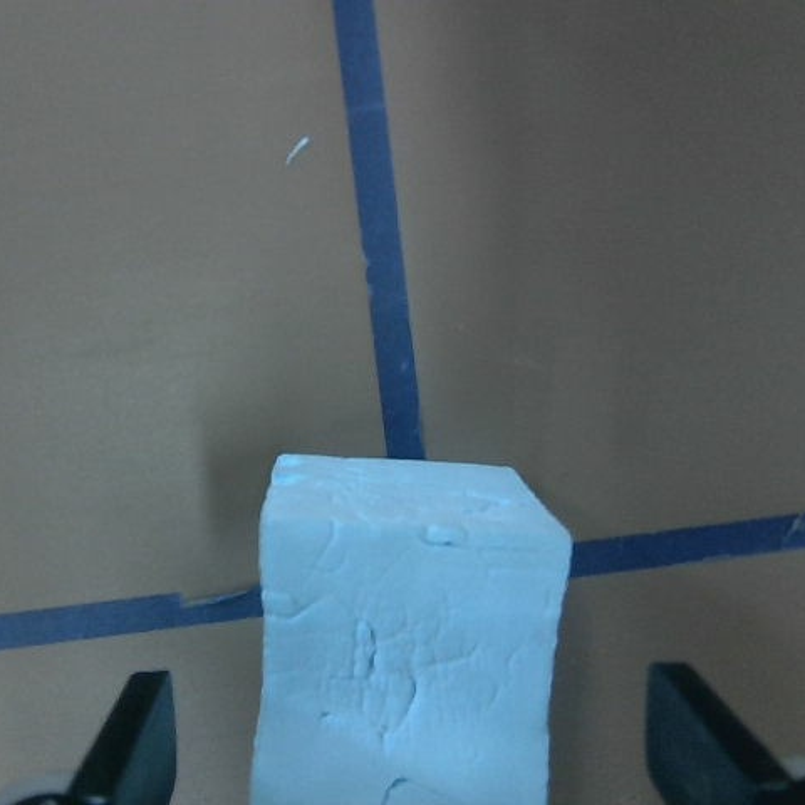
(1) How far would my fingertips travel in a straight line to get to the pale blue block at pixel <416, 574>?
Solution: Approximately 1 in
